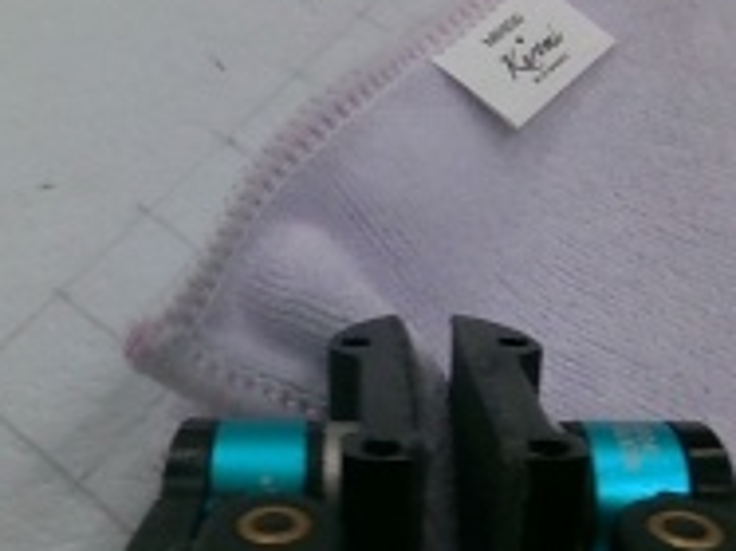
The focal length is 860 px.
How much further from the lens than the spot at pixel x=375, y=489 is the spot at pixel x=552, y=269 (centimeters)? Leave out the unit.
5.3

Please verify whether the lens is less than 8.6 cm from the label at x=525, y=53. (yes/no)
no

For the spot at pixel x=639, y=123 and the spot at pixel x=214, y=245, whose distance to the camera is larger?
spot at pixel x=639, y=123

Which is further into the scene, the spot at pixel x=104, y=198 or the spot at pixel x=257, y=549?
spot at pixel x=104, y=198

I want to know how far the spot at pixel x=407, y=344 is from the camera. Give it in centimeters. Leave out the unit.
9.9

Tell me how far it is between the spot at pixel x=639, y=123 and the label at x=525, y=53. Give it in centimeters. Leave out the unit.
2.4

